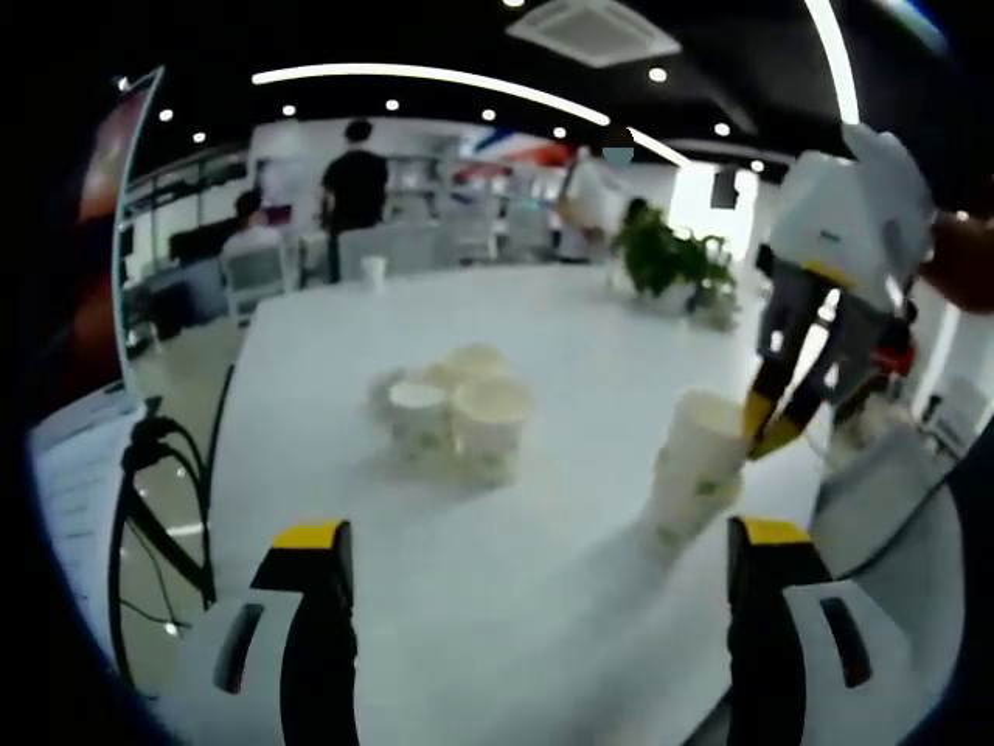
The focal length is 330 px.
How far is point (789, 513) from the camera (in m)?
0.278
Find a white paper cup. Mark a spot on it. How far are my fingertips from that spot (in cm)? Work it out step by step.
Where the fingertips would meet: pixel (523, 510), depth ≈ 12.4 cm
White paper cup: pixel (491, 407), depth ≈ 28.0 cm
Forward = object depth - fingertip depth = 28.0 - 12.4 = 15.6 cm
Right of the fingertips ≈ -3.0 cm
Down from the fingertips ≈ -2.9 cm
Total distance = √(forward² + right² + down²) = √(15.6² + (-3.0)² + (-2.9)²) = 16.1 cm
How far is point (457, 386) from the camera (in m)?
0.306
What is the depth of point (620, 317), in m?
0.814
